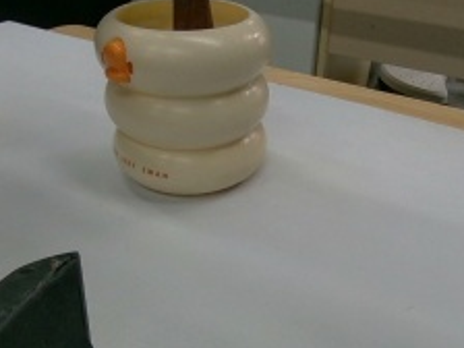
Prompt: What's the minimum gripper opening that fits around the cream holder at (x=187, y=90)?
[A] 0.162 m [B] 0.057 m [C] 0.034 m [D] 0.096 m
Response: D

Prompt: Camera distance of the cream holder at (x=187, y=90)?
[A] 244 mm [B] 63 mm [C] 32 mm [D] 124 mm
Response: A

